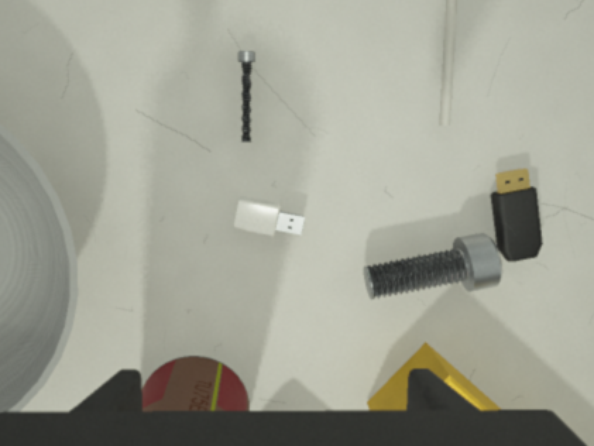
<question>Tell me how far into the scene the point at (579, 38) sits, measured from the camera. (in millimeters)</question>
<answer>About 237 millimeters from the camera.</answer>
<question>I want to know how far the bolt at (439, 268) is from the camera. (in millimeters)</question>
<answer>I'd say 234 millimeters.</answer>
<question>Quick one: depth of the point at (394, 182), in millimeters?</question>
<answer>I'd estimate 245 millimeters.</answer>
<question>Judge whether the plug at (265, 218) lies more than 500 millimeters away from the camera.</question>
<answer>no</answer>
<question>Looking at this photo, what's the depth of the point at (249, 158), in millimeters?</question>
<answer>I'd say 238 millimeters.</answer>
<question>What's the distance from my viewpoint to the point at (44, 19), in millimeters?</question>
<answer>Roughly 220 millimeters.</answer>
